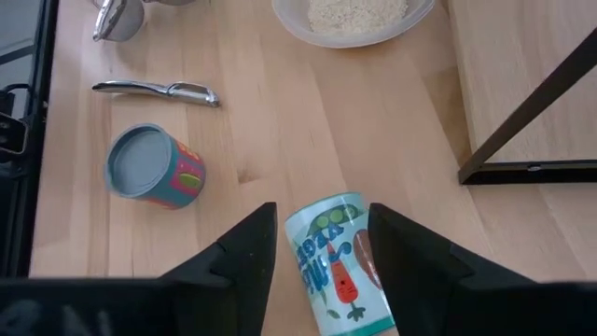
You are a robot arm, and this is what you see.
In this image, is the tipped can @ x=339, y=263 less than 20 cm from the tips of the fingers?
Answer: yep
